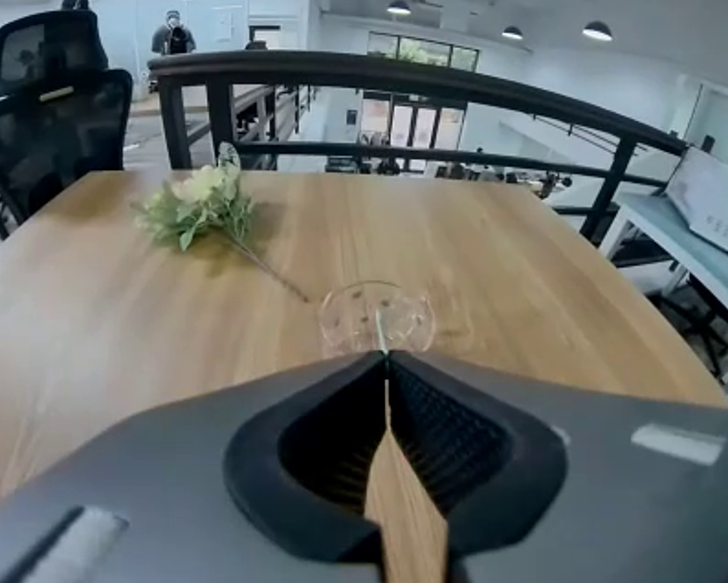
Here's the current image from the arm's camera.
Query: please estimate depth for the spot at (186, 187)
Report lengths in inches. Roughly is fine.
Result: Roughly 15 in.
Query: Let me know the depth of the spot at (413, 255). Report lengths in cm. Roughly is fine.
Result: Roughly 42 cm.
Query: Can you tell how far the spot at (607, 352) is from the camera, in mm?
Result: Roughly 295 mm.
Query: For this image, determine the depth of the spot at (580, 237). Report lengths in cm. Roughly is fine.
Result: Roughly 49 cm.
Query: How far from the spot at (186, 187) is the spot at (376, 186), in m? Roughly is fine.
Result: Roughly 0.38 m.
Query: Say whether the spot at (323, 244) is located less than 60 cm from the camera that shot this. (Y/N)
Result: Y.
